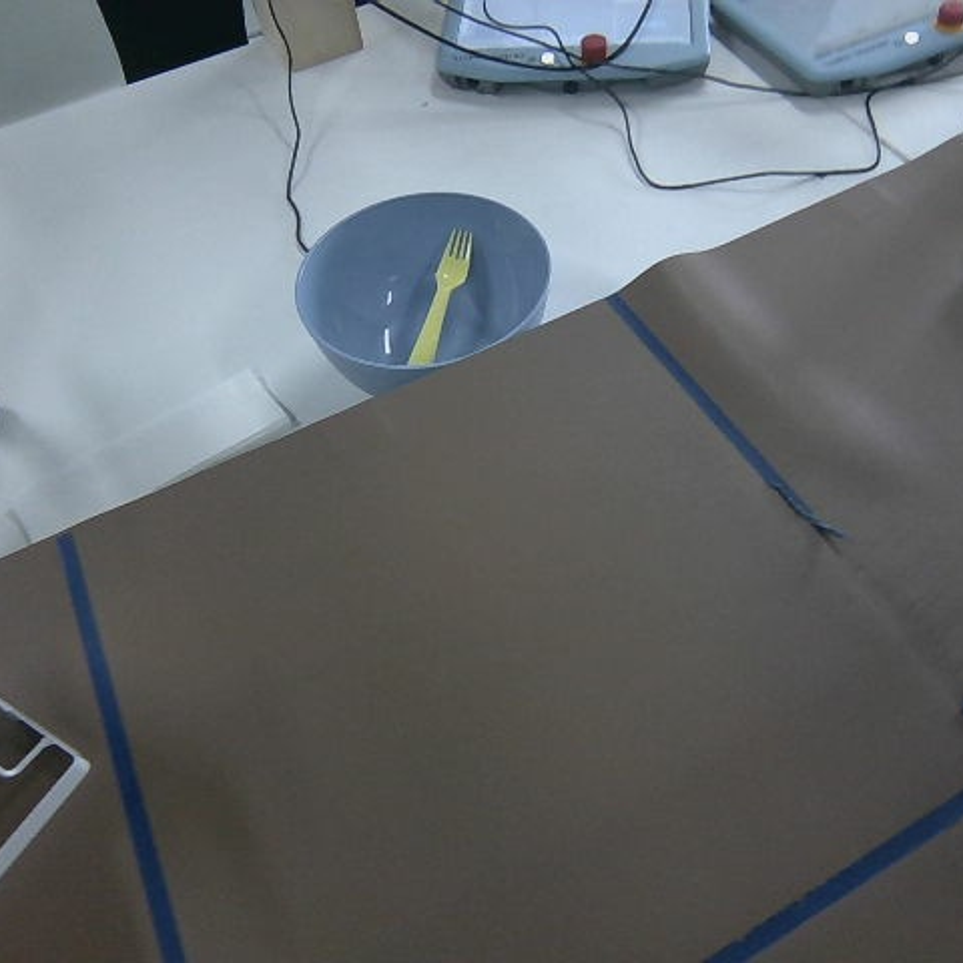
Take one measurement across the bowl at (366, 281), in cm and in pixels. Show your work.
Real span ≈ 19.4 cm
Edge pixels: (307, 328), (536, 232)
Apparent span = sqrt((536 - 307)^2 + (328 - 232)^2) = 248 px
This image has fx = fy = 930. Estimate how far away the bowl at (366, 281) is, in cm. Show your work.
Distance = focal length * real span / apparent span = 930 * 19.4 / 248 = 72.8 cm
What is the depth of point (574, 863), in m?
0.451
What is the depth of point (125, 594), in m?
0.550
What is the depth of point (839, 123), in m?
0.944
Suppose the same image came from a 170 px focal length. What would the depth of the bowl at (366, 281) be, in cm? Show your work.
Distance = focal length * real span / apparent span = 170 * 19.4 / 248 = 13.3 cm
